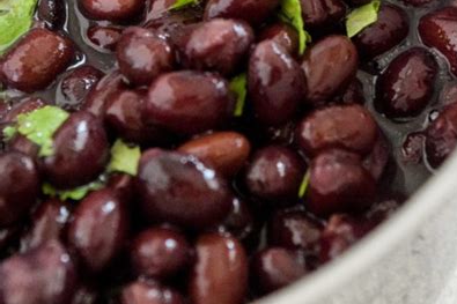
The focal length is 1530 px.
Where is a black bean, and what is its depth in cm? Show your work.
Pixel: (182, 191)
Endpoints: (138, 172), (228, 212)
Span in pixels = sqrt((228 - 138)^2 + (212 - 172)^2) = 98 px
True span: about 1.4 cm
Distance = focal length * true span / span in pixels = 1530 * 1.4 / 98 = 21.9 cm
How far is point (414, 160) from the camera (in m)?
0.24
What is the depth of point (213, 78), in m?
0.22
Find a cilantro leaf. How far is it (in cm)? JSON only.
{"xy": [290, 6], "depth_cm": 23.4}
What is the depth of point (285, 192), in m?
0.22
